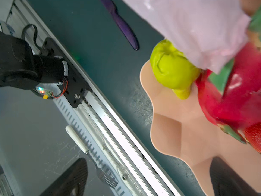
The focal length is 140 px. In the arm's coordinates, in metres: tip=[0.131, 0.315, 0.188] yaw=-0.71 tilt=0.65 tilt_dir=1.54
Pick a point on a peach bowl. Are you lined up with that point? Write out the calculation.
Peach bowl: pixel (180, 133)
Spot straight below the gripper: (186, 119)
Error right in the image ≈ -0.006 m
Error up in the image ≈ -0.019 m
Image right, in the arm's axes = (cos(yaw), sin(yaw)) = (cos(-0.71), sin(-0.71)) = (0.758, -0.652)
Image up, in the arm's axes = (-sin(yaw), cos(yaw)) = (0.652, 0.758)
Move = error right * image right + error up * image up = -0.006 * (0.758, -0.652) + (-0.019) * (0.652, 0.758) = (-0.017, -0.010) m
New position = tip + move = (0.131, 0.315) + (-0.017, -0.010) = (0.114, 0.305) m
Distance to move = sqrt((-0.017)^2 + (-0.010)^2) = 0.01972 m
Lined up (within 0.02 m)? 0.01972 < 0.02, so yes
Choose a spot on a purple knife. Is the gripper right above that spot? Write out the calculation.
Purple knife: pixel (114, 13)
Spot straight below the gripper: (186, 119)
Error right in the image ≈ -0.154 m
Error up in the image ≈ 0.204 m
Image right, in the arm's axes = (cos(yaw), sin(yaw)) = (cos(-0.71), sin(-0.71)) = (0.758, -0.652)
Image up, in the arm's axes = (-sin(yaw), cos(yaw)) = (0.652, 0.758)
Move = error right * image right + error up * image up = -0.154 * (0.758, -0.652) + 0.204 * (0.652, 0.758) = (0.016, 0.255) m
New position = tip + move = (0.131, 0.315) + (0.016, 0.255) = (0.147, 0.570) m
Distance to move = sqrt(0.016^2 + 0.255^2) = 0.256 m
Lined up (within 0.02 m)? 0.256 >= 0.02, so no
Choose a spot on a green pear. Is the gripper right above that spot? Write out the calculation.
Green pear: pixel (171, 71)
Spot straight below the gripper: (186, 119)
Error right in the image ≈ -0.002 m
Error up in the image ≈ 0.067 m
Image right, in the arm's axes = (cos(yaw), sin(yaw)) = (cos(-0.71), sin(-0.71)) = (0.758, -0.652)
Image up, in the arm's axes = (-sin(yaw), cos(yaw)) = (0.652, 0.758)
Move = error right * image right + error up * image up = -0.002 * (0.758, -0.652) + 0.067 * (0.652, 0.758) = (0.042, 0.052) m
New position = tip + move = (0.131, 0.315) + (0.042, 0.052) = (0.173, 0.367) m
Distance to move = sqrt(0.042^2 + 0.052^2) = 0.067 m
Lined up (within 0.02 m)? 0.067 >= 0.02, so no
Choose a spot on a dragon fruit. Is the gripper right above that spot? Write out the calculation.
Dragon fruit: pixel (247, 93)
Spot straight below the gripper: (186, 119)
Error right in the image ≈ 0.072 m
Error up in the image ≈ 0.043 m
Image right, in the arm's axes = (cos(yaw), sin(yaw)) = (cos(-0.71), sin(-0.71)) = (0.758, -0.652)
Image up, in the arm's axes = (-sin(yaw), cos(yaw)) = (0.652, 0.758)
Move = error right * image right + error up * image up = 0.072 * (0.758, -0.652) + 0.043 * (0.652, 0.758) = (0.083, -0.014) m
New position = tip + move = (0.131, 0.315) + (0.083, -0.014) = (0.214, 0.301) m
Distance to move = sqrt(0.083^2 + (-0.014)^2) = 0.084 m
Lined up (within 0.02 m)? 0.084 >= 0.02, so no
